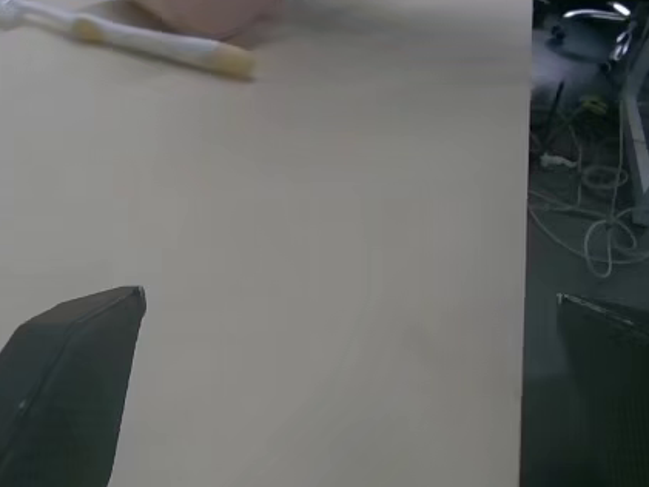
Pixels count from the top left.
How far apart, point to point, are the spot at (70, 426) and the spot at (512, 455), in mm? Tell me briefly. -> Looks like 159 millimetres.
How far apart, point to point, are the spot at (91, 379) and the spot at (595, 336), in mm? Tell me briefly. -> Looks like 69 millimetres.
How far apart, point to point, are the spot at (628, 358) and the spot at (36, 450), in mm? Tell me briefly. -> Looks like 72 millimetres.
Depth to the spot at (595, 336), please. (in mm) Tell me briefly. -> Roughly 86 millimetres.
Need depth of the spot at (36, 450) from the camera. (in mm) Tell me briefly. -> Roughly 61 millimetres.
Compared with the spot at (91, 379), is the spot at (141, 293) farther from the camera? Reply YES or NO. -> YES
